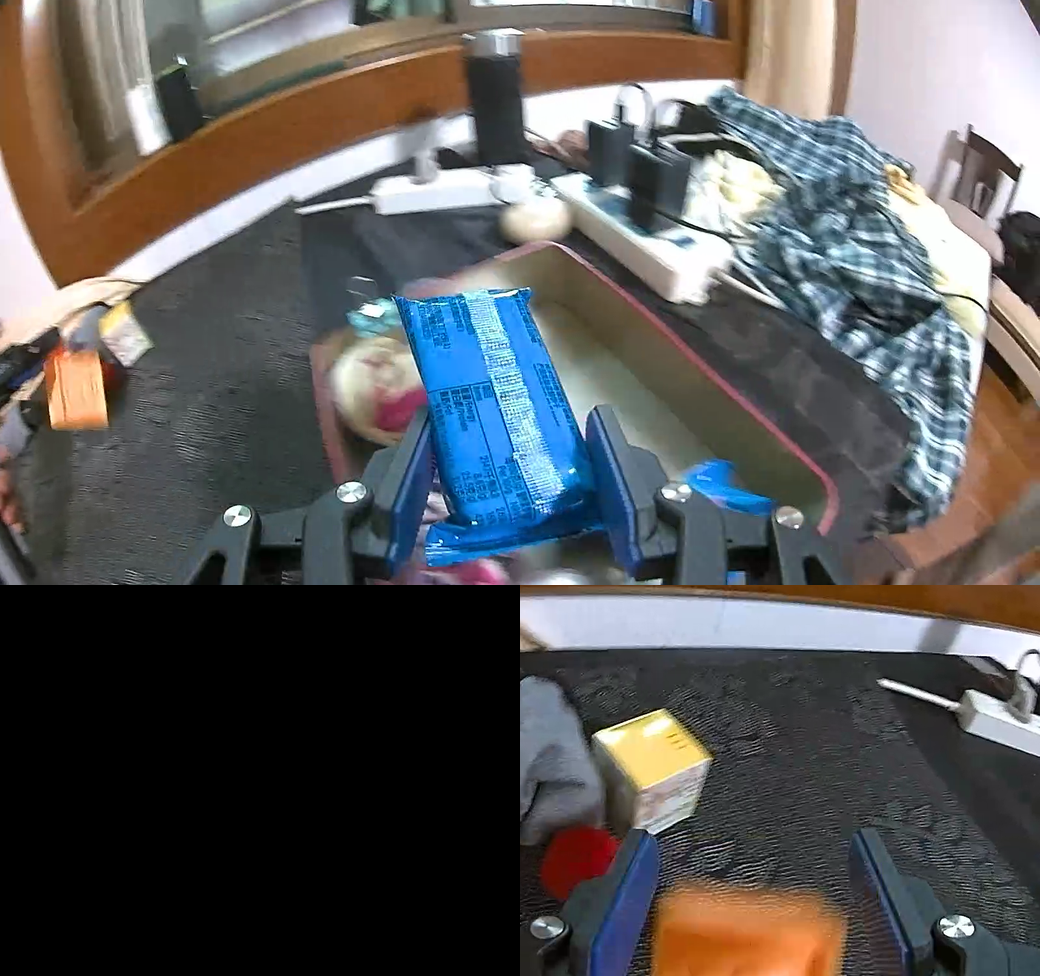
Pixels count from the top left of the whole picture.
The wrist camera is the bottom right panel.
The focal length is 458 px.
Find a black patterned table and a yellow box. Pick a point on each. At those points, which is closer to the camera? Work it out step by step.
Black patterned table: at (821, 731), depth ~ 36.9 cm
Yellow box: at (651, 766), depth ~ 22.3 cm
Comparison: 22.3 < 36.9
Closer to the camera: yellow box
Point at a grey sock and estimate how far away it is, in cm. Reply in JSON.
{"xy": [542, 761], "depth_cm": 18.3}
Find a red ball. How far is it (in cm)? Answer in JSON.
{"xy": [577, 861], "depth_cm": 19.1}
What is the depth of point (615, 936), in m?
0.080
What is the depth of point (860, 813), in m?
0.308
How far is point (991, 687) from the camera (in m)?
0.562
